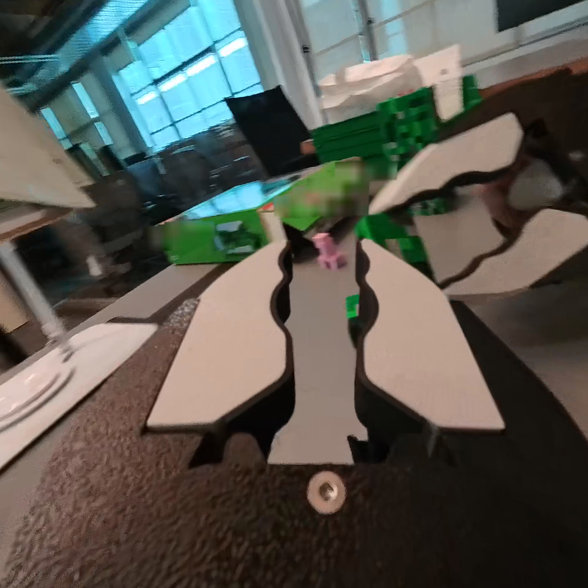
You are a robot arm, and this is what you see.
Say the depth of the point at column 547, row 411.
roughly 63 millimetres
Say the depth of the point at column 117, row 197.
roughly 3030 millimetres
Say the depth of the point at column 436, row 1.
roughly 2980 millimetres
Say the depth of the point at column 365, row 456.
roughly 170 millimetres
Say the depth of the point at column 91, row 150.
roughly 5136 millimetres
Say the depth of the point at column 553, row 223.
roughly 147 millimetres
